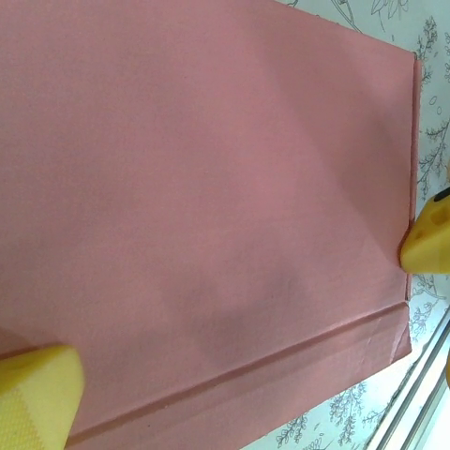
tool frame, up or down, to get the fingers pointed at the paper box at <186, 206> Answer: Go up.
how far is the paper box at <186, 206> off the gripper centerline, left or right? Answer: From here, 0.023 m to the left.
